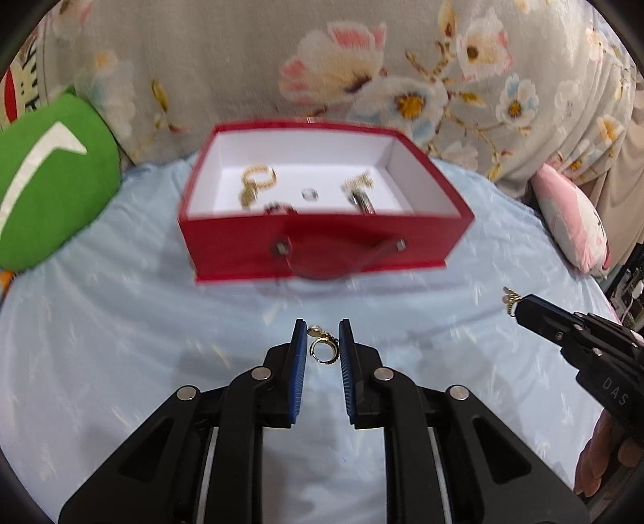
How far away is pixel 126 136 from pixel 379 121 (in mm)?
508

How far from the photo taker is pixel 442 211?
12.43 inches

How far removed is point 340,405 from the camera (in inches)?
7.03

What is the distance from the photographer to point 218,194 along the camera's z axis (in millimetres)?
349

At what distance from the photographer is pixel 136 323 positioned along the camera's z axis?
0.193m

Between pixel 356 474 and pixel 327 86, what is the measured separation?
0.524 metres

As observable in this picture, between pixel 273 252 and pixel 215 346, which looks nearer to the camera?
pixel 215 346

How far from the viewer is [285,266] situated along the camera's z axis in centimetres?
26.0

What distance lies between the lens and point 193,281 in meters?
0.247

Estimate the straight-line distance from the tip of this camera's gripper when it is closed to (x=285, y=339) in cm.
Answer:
9.7

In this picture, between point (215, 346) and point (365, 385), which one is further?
point (215, 346)

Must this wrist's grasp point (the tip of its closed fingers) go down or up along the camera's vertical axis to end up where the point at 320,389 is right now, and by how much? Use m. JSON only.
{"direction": "down", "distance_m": 0.071}

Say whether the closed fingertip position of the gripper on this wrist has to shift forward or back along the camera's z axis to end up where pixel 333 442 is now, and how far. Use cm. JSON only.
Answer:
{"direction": "forward", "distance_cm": 2.5}

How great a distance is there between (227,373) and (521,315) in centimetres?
22.6

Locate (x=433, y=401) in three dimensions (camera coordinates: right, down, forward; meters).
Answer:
(0.036, 0.045, 0.064)

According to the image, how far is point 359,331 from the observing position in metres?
0.233

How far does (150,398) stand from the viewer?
0.150 metres

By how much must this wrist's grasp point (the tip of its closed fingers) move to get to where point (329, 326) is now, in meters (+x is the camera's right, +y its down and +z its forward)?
(0.008, 0.027, 0.102)

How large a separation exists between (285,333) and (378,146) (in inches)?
14.61

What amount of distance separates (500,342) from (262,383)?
300mm

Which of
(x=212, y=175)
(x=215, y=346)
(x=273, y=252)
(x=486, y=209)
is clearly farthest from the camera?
(x=486, y=209)

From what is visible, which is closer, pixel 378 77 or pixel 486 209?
pixel 378 77

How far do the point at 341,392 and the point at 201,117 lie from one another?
469mm

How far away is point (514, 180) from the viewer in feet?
1.746

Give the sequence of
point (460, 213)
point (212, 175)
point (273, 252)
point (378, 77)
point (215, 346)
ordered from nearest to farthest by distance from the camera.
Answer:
point (215, 346) → point (273, 252) → point (460, 213) → point (212, 175) → point (378, 77)

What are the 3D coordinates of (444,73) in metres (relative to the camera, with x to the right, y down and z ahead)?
(0.241, -0.369, 0.337)

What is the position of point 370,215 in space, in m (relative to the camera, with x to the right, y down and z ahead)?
(0.045, -0.043, 0.223)
